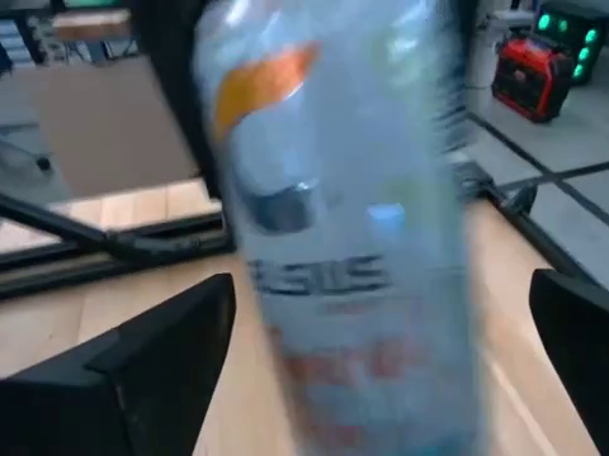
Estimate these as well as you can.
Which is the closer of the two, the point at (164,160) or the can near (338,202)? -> the can near (338,202)
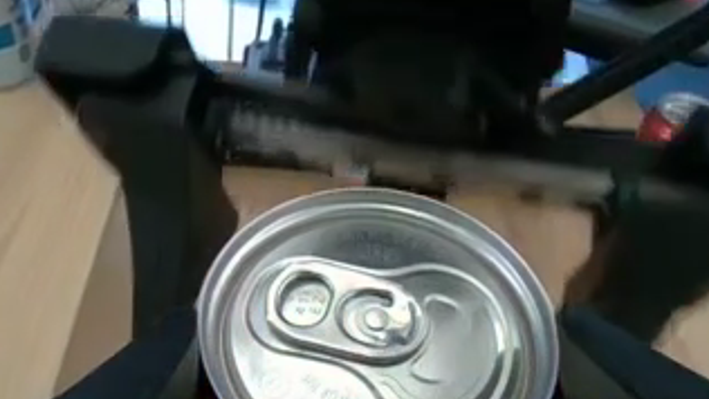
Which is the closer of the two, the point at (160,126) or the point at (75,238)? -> the point at (160,126)
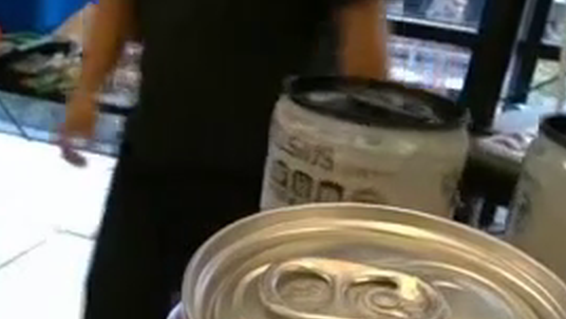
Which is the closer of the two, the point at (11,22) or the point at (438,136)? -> the point at (438,136)
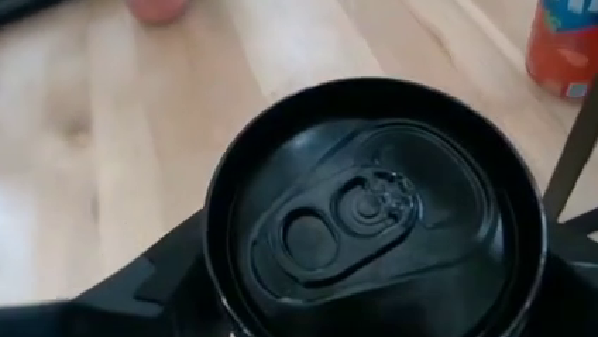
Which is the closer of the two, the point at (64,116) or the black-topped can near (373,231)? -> the black-topped can near (373,231)
